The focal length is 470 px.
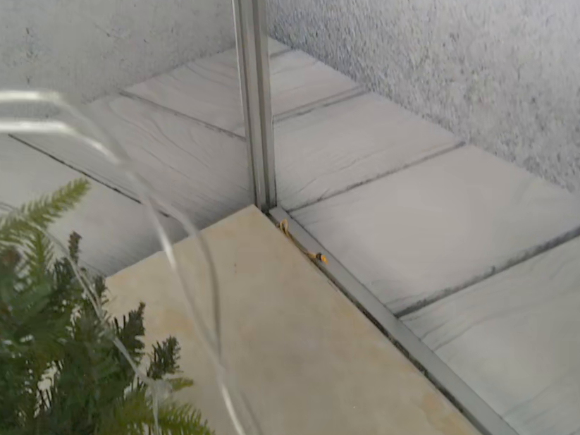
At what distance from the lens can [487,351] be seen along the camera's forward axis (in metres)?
0.439

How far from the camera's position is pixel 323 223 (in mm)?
594

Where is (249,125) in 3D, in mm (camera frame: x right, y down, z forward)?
(-55, -114, 620)

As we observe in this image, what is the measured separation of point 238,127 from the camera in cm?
64.1

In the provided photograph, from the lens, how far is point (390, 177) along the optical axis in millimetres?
532

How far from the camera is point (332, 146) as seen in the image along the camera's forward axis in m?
0.588

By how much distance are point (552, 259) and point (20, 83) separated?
525 millimetres

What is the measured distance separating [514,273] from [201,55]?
40.7 centimetres

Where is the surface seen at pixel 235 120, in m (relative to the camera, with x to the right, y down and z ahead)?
(-0.076, -0.123, 0.633)

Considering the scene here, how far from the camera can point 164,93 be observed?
56.1 cm

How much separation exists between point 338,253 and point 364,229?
0.042 metres

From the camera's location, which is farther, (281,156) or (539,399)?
(281,156)

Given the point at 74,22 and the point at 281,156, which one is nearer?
the point at 74,22

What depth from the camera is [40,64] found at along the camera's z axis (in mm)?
467

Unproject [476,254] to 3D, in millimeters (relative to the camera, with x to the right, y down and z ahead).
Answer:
(179, 31, 467)

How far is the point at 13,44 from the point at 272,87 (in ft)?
1.013

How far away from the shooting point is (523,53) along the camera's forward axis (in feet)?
1.225

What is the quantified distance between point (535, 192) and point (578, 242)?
0.048 m

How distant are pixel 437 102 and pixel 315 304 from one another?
0.241m

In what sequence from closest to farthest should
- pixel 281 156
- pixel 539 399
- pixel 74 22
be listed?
1. pixel 539 399
2. pixel 74 22
3. pixel 281 156

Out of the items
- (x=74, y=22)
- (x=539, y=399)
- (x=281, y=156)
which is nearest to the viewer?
(x=539, y=399)

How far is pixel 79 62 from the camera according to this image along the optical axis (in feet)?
1.600
